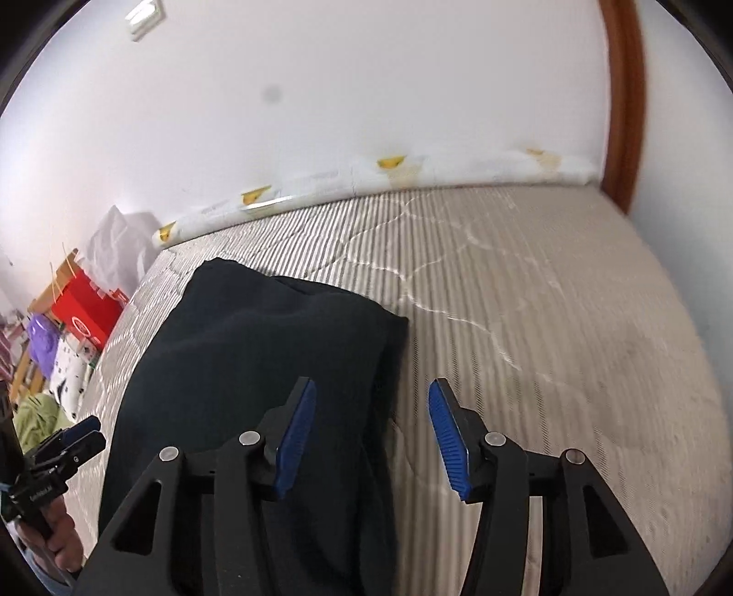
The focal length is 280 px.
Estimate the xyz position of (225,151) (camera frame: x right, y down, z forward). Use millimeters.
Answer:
(-256, -284, 393)

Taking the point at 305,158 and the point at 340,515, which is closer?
the point at 340,515

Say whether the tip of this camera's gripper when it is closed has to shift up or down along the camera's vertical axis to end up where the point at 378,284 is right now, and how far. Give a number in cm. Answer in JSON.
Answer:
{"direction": "up", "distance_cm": 6.4}

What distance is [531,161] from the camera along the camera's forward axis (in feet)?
1.101

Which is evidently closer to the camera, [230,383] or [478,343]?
[230,383]

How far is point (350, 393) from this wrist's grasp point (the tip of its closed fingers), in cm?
5.0

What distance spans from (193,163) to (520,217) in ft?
1.834

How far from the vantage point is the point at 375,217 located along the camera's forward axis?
14.34 inches

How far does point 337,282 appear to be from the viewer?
0.974ft

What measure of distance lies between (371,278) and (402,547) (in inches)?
9.56

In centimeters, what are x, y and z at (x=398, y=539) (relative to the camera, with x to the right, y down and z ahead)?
(1.7, 14.2, 13.4)

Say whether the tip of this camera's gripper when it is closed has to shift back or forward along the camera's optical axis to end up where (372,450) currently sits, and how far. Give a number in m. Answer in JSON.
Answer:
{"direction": "forward", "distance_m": 0.041}

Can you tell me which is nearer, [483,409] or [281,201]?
[483,409]

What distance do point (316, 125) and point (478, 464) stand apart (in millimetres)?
464

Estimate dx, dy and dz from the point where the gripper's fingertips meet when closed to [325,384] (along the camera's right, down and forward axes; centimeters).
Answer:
(-3.0, 1.0, 4.6)

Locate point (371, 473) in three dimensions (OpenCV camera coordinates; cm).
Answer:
(0.0, 9.9, 15.3)

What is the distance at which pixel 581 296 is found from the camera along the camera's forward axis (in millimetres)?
217

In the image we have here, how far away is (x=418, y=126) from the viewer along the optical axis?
14.22 inches

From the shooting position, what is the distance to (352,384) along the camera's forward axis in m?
0.179

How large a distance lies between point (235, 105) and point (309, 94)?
0.419 feet

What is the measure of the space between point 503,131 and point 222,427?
1.681 ft

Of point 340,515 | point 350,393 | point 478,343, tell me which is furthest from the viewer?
point 478,343

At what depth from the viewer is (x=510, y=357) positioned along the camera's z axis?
20.1 cm

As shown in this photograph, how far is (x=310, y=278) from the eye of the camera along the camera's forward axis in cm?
31.1

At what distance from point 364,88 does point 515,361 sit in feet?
1.331

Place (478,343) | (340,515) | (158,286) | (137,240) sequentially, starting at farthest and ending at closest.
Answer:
1. (137,240)
2. (158,286)
3. (478,343)
4. (340,515)

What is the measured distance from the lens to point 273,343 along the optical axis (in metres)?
0.194
